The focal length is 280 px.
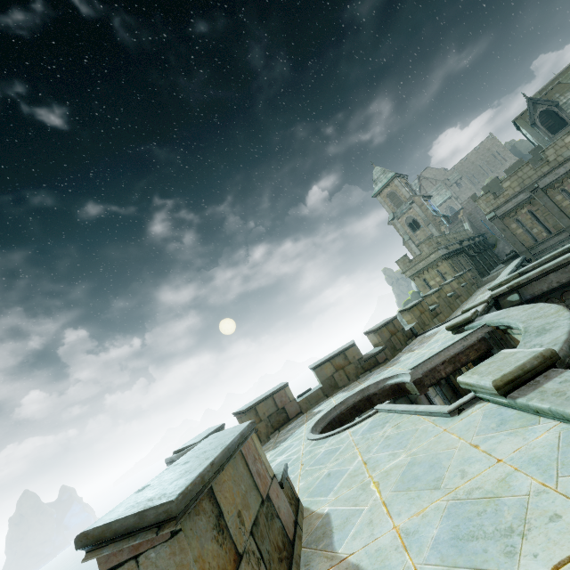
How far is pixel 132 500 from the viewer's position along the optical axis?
6.93 ft

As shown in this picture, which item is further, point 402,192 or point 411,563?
point 402,192

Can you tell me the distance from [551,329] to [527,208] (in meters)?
24.3

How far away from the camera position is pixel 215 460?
2.46 m

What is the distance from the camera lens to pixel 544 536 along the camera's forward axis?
1918 millimetres

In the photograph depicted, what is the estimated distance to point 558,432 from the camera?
9.01 feet

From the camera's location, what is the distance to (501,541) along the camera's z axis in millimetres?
2053

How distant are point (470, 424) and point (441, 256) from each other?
1039 inches

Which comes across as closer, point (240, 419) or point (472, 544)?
point (472, 544)

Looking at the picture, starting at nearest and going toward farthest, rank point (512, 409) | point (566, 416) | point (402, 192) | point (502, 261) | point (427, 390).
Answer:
point (566, 416), point (512, 409), point (427, 390), point (502, 261), point (402, 192)

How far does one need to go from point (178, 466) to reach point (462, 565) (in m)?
2.40

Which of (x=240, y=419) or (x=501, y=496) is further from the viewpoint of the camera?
(x=240, y=419)

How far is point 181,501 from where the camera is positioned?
71.5 inches

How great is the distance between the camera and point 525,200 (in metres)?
22.8

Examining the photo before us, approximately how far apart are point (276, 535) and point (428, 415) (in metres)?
3.13

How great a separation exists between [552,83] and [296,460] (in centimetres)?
5723

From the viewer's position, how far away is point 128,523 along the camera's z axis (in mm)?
1759

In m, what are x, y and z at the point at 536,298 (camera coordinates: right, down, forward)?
(10.16, 0.56, 11.51)

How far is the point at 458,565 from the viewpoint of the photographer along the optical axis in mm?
2068

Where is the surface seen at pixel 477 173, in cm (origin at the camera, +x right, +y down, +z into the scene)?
(4766, -2762, 7044)

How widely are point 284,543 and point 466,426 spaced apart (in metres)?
2.69

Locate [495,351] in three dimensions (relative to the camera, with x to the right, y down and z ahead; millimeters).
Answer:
(6034, 1901, 8164)

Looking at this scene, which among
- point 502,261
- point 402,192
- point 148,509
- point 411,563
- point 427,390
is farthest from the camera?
point 402,192
